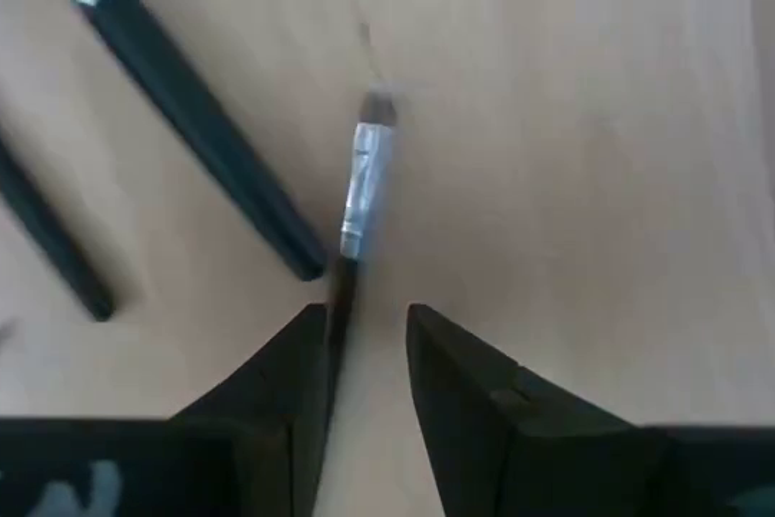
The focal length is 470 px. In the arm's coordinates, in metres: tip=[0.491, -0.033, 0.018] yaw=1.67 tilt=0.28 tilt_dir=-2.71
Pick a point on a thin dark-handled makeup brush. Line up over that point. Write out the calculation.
Thin dark-handled makeup brush: pixel (352, 201)
Where the gripper would land: (367, 335)
Gap right in the image ≈ -0.004 m
Gap up in the image ≈ 0.033 m
Image right, in the arm's axes = (cos(yaw), sin(yaw)) = (cos(1.67), sin(1.67)) = (-0.099, 0.995)
Image up, in the arm's axes = (-sin(yaw), cos(yaw)) = (-0.995, -0.099)
Move = gap right × image right + gap up × image up = -0.004 × (-0.099, 0.995) + 0.033 × (-0.995, -0.099) = (-0.032, -0.007) m
Goal = tip + move = (0.491, -0.033) + (-0.032, -0.007) = (0.459, -0.040) m
Length of the move = √((-0.032)² + (-0.007)²) = 0.033 m
Already lined up (within 0.02 m)? 0.033 ≥ 0.02, so no
